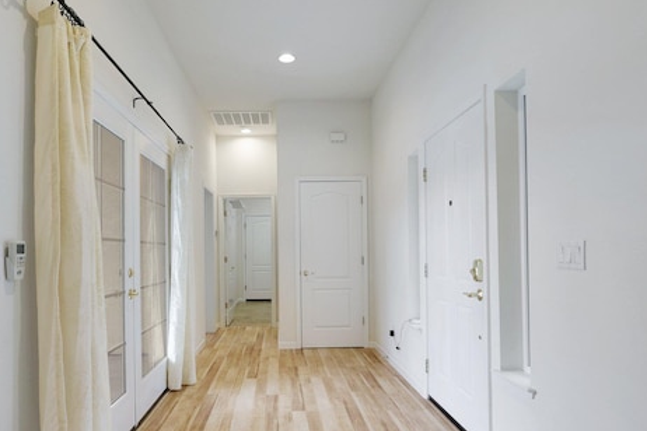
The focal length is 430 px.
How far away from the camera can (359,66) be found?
4.36 m

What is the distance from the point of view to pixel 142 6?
9.77 feet

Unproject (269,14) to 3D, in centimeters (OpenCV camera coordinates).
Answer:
(-43, -153, 337)

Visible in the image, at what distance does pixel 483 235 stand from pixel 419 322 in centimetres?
141

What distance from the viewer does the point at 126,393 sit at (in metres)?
2.45

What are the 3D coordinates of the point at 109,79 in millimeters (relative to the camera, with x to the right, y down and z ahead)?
(-1181, -749, 2312)

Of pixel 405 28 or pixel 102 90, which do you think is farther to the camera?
pixel 405 28

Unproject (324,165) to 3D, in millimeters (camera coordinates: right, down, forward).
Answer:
(-9, -578, 5141)

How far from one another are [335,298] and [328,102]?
2344 millimetres

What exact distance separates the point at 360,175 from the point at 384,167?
1.87 feet

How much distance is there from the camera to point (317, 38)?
3.77 meters

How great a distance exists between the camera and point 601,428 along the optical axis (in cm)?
154

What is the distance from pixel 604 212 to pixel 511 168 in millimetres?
786

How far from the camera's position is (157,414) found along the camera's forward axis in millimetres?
2838

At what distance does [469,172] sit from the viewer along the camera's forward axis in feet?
8.67

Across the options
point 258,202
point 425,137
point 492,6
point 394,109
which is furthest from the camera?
point 258,202

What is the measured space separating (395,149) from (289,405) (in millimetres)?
2533

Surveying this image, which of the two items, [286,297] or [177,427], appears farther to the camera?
[286,297]

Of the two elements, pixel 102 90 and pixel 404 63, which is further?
pixel 404 63

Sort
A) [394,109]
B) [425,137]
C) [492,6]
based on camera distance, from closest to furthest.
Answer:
[492,6] < [425,137] < [394,109]

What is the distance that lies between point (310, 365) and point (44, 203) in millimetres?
3323

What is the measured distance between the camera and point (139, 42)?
289 cm

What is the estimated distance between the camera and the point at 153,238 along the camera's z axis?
10.5 feet
